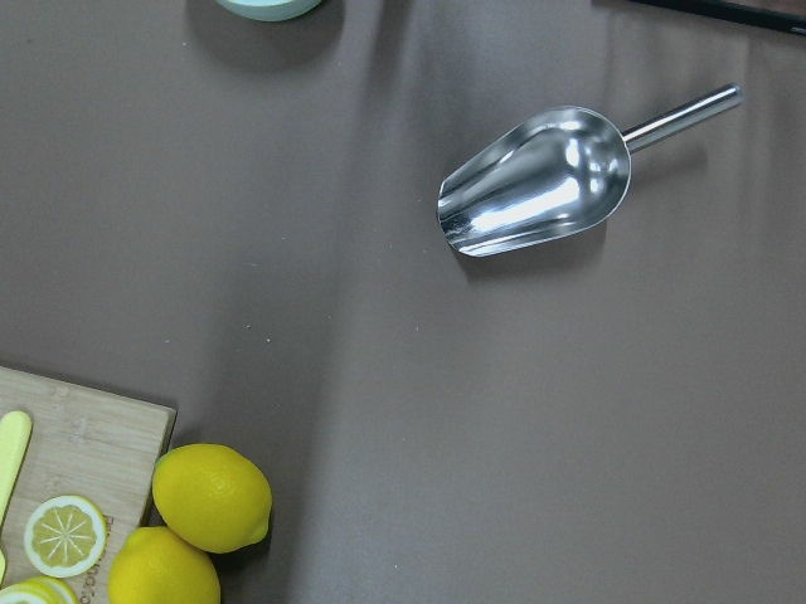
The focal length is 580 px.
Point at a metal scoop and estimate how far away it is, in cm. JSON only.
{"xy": [552, 176], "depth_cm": 45.2}
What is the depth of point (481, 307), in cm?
46.5
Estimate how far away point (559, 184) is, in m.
0.452
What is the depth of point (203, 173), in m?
0.477
